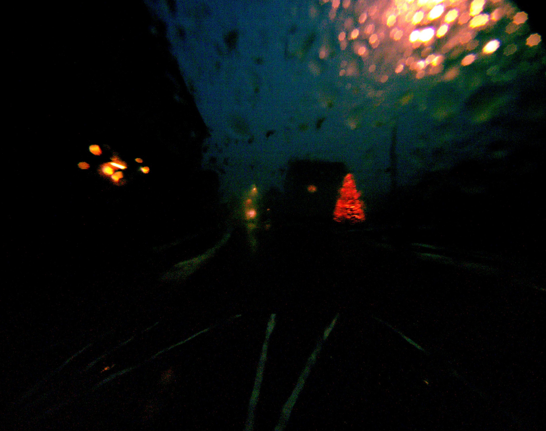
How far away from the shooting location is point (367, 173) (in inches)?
53.5

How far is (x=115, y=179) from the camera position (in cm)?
639

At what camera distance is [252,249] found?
364 inches

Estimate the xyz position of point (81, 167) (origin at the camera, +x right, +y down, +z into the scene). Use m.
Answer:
(-5.33, -1.39, 5.31)

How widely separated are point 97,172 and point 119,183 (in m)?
0.96

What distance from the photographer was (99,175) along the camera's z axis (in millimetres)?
5762

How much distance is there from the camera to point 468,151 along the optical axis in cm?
954

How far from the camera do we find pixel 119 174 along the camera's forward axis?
6.62 metres

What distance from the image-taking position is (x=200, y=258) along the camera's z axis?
703 centimetres

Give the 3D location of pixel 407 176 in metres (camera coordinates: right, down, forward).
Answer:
(0.86, -0.27, 1.24)

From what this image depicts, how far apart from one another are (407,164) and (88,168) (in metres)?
7.42

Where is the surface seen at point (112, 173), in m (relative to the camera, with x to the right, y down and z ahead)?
(-5.33, -1.46, 6.31)

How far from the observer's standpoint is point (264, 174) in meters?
13.9

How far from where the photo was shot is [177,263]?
6211 mm
